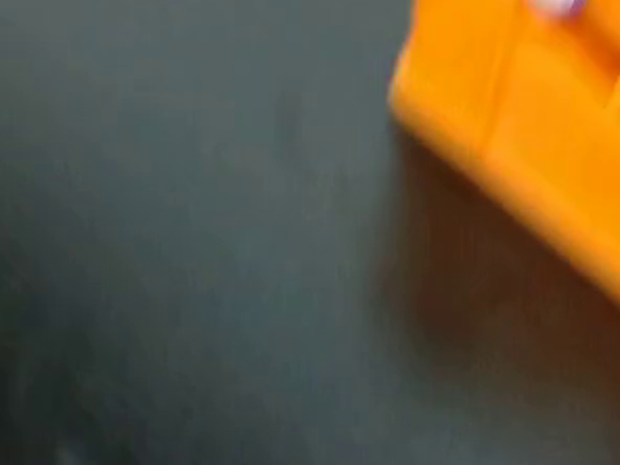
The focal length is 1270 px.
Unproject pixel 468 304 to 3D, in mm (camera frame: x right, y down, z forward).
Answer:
(46, 21, 370)

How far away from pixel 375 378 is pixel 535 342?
1.89 inches

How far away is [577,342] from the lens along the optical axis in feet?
1.20

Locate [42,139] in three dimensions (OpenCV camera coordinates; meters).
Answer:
(-0.079, -0.028, 0.389)

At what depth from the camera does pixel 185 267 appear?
373mm

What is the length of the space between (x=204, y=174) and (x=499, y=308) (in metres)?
0.10

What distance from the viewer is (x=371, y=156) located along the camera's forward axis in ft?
1.28

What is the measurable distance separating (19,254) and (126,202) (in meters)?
0.03

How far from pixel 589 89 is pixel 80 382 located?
0.526ft

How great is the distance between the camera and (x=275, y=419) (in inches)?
13.97

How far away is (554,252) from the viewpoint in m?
0.38

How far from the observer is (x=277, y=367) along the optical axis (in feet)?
1.19

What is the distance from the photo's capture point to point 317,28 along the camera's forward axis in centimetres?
40.7

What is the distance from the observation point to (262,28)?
406 mm

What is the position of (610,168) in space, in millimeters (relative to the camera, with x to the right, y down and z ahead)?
(79, -17, 332)

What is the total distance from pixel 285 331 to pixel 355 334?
2.0cm

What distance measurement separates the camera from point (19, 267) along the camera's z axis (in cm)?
37.2

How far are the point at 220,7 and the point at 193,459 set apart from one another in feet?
0.48
